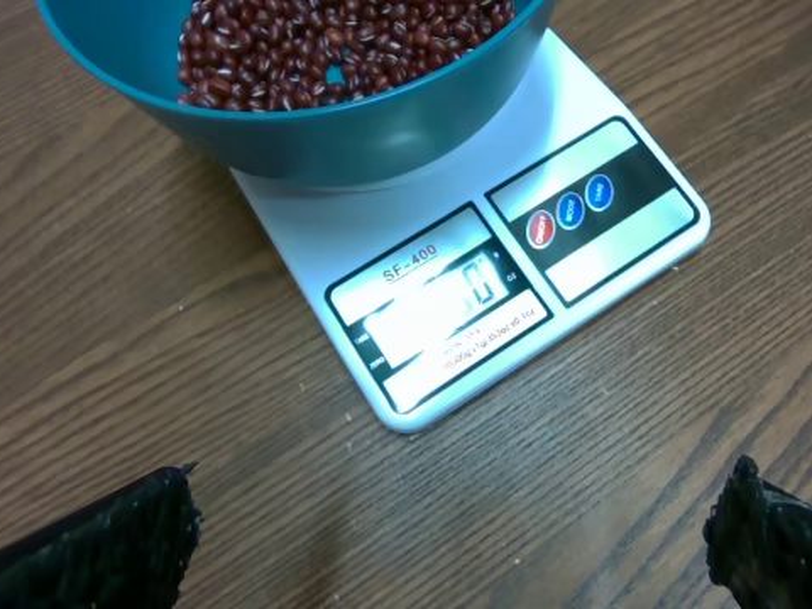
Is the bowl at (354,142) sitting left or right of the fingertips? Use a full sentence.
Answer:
Measured against the claw, the bowl at (354,142) lies left.
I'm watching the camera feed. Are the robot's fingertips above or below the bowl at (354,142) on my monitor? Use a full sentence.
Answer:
The robot's fingertips appear below the bowl at (354,142) in the image.
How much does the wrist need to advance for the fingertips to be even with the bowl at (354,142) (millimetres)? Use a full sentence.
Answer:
Looking down the gripper's axis, the fingertips are behind the bowl at (354,142) by 86 millimetres.
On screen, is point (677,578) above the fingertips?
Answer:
No.
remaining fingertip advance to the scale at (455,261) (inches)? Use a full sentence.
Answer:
The forward distance from the fingertips along the gripper's pointing direction to the scale at (455,261) is 4.9 inches.
